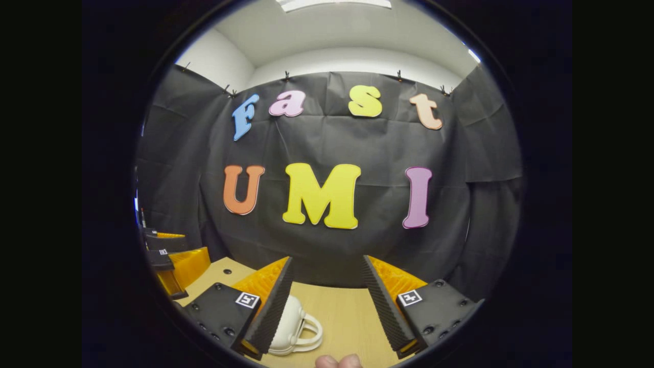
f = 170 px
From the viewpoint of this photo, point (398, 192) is 74.2 cm away.
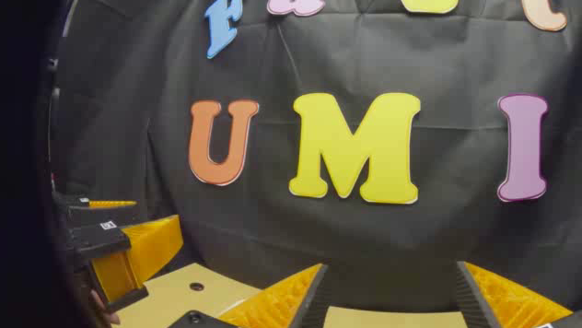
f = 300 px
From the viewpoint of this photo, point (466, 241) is 69.8 cm away.
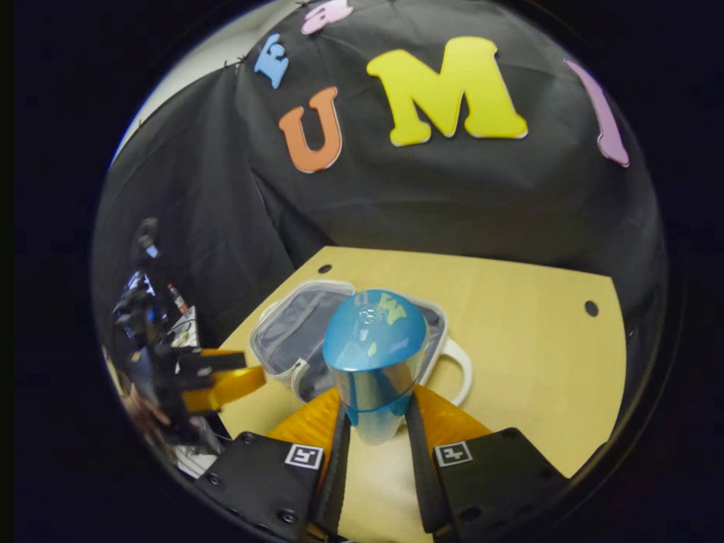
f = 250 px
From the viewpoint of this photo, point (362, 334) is 7.8 cm away.
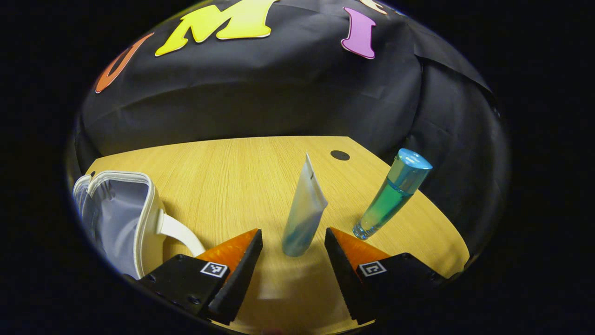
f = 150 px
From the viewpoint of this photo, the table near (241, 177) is 25.0 cm away.
